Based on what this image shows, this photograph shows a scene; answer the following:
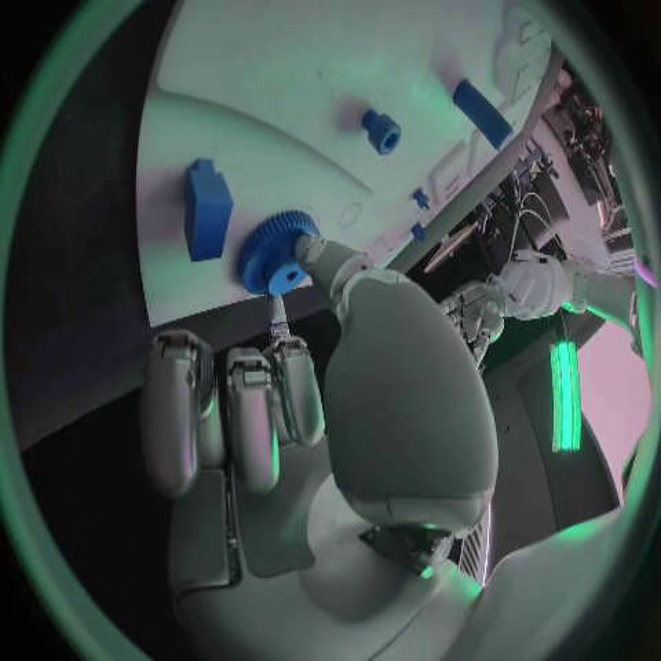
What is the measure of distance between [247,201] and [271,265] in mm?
37

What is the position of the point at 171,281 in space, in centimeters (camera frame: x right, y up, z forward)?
(-8.7, 2.2, 8.1)

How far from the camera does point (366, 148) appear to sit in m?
0.080

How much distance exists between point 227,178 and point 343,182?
7.4 centimetres

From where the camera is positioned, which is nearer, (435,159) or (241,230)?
(241,230)

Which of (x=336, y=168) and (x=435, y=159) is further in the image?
(x=435, y=159)

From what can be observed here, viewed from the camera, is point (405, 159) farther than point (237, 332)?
No

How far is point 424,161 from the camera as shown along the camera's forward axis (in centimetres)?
12.9

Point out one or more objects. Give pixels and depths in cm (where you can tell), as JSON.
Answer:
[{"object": "board", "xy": [276, 98]}, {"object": "gear", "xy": [276, 252], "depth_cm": 10.9}, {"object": "blue block", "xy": [207, 208], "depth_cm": 4.4}]

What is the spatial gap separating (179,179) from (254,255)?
0.183 ft

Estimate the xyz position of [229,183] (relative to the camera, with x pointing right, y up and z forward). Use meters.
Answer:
(-0.042, 0.051, 0.064)

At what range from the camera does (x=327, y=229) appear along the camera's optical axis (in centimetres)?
14.3

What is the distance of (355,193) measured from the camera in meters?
0.125

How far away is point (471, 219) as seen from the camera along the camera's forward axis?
1.157m

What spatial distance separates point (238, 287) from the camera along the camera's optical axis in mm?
132

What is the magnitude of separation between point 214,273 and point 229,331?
4.18 inches

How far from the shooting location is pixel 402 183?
14.4 centimetres

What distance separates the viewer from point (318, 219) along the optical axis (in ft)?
0.416
